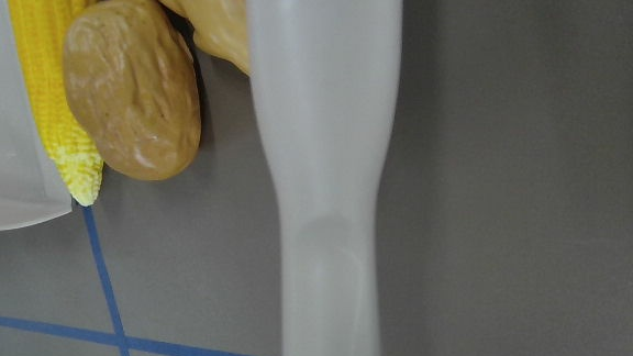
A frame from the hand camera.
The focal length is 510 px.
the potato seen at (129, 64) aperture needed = 6 centimeters.
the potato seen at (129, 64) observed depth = 23 centimeters.
